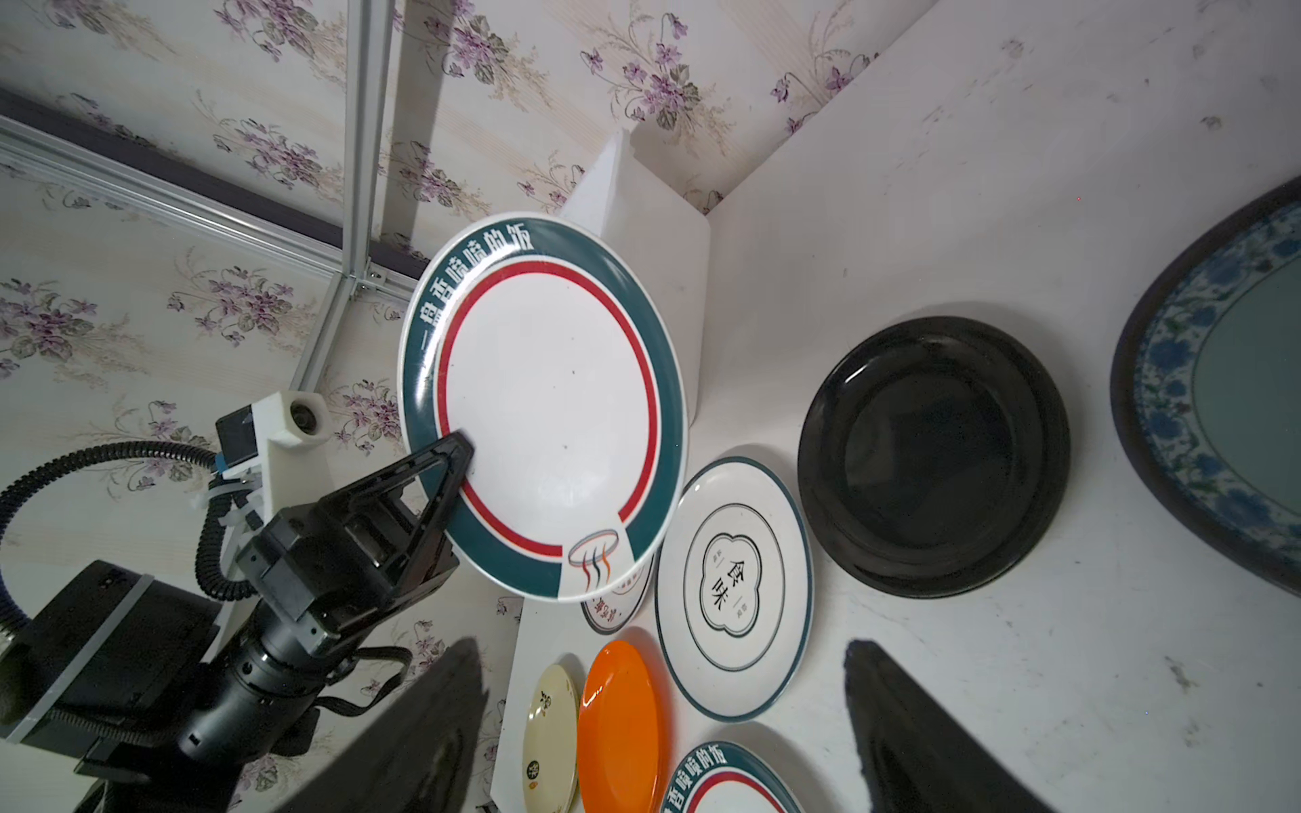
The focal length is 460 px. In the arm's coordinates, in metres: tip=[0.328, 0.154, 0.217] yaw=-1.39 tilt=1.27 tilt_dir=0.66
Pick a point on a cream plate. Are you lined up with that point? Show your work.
Cream plate: pixel (734, 582)
Where the gripper would land, going straight down: (1053, 675)
Offset right in the picture ≈ -0.188 m
Offset up in the picture ≈ 0.066 m
Picture right, in the arm's axes = (cos(yaw), sin(yaw)) = (cos(-1.39), sin(-1.39)) = (0.180, -0.984)
Picture up, in the arm's axes = (-sin(yaw), cos(yaw)) = (0.984, 0.180)
Move = offset right × picture right + offset up × picture up = -0.188 × (0.180, -0.984) + 0.066 × (0.984, 0.180) = (0.031, 0.197) m
Goal = tip + move = (0.328, 0.154) + (0.031, 0.197) = (0.359, 0.351) m
Distance to move = √(0.031² + 0.197²) = 0.199 m
Lined up (within 0.02 m)? 0.199 ≥ 0.02, so no
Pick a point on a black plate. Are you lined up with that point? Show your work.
Black plate: pixel (937, 435)
Where the gripper would land, going straight down: (1053, 675)
Offset right in the picture ≈ -0.012 m
Offset up in the picture ≈ 0.113 m
Picture right, in the arm's axes = (cos(yaw), sin(yaw)) = (cos(-1.39), sin(-1.39)) = (0.180, -0.984)
Picture up, in the arm's axes = (-sin(yaw), cos(yaw)) = (0.984, 0.180)
Move = offset right × picture right + offset up × picture up = -0.012 × (0.180, -0.984) + 0.113 × (0.984, 0.180) = (0.109, 0.032) m
Goal = tip + move = (0.328, 0.154) + (0.109, 0.032) = (0.437, 0.186) m
Distance to move = √(0.109² + 0.032²) = 0.114 m
Lined up (within 0.02 m)? 0.114 ≥ 0.02, so no
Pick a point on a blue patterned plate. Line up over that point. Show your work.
Blue patterned plate: pixel (1186, 353)
Where the gripper would land, going straight down: (1053, 675)
Offset right in the picture ≈ 0.088 m
Offset up in the picture ≈ 0.105 m
Picture right, in the arm's axes = (cos(yaw), sin(yaw)) = (cos(-1.39), sin(-1.39)) = (0.180, -0.984)
Picture up, in the arm's axes = (-sin(yaw), cos(yaw)) = (0.984, 0.180)
Move = offset right × picture right + offset up × picture up = 0.088 × (0.180, -0.984) + 0.105 × (0.984, 0.180) = (0.119, -0.068) m
Goal = tip + move = (0.328, 0.154) + (0.119, -0.068) = (0.447, 0.086) m
Distance to move = √(0.119² + (-0.068)²) = 0.137 m
Lined up before moving (within 0.02 m)? 0.137 ≥ 0.02, so no
